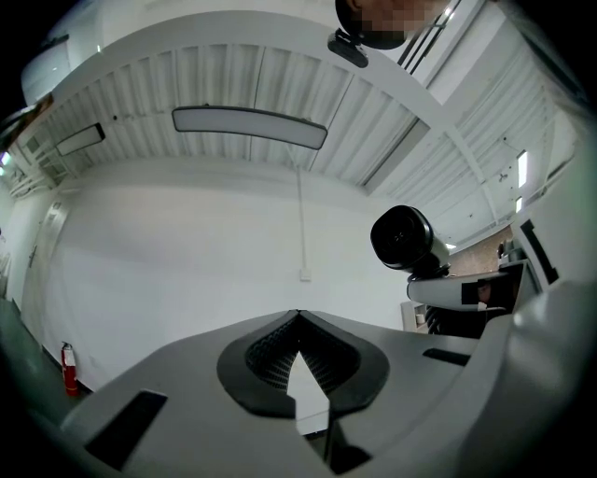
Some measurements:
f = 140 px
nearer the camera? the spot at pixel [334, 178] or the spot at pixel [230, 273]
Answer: the spot at pixel [230, 273]
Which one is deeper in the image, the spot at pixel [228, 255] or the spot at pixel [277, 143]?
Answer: the spot at pixel [277, 143]
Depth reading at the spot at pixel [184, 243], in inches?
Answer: approximately 33.7 inches
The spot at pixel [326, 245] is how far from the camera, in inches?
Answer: approximately 46.8 inches
